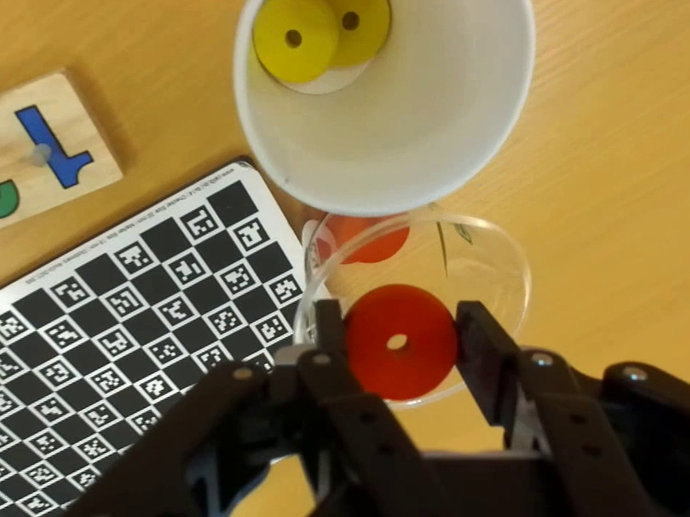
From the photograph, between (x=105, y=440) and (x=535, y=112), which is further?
(x=105, y=440)

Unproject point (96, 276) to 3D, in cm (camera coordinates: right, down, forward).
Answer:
(-13.2, 1.0, 27.2)

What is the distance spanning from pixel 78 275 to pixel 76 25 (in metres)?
0.123

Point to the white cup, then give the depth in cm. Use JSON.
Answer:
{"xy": [418, 143], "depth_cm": 20.6}

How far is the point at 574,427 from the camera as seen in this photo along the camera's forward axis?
9.8 cm

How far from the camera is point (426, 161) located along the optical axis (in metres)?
0.196

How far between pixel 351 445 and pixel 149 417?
27.2cm

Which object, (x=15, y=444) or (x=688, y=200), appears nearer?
(x=15, y=444)

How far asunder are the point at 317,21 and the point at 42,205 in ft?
0.500

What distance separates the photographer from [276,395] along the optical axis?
118 millimetres

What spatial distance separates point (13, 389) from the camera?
293 mm

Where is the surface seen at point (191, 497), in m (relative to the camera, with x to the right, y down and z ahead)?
(-0.025, 0.039, 0.085)

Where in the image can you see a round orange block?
[400,373]

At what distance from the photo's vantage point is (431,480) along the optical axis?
3.14 inches

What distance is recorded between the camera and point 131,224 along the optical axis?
26.4 cm

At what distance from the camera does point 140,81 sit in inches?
9.28

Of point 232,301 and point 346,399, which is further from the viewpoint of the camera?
point 232,301

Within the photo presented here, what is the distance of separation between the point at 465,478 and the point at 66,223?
24.0 centimetres

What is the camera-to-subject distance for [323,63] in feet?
0.750
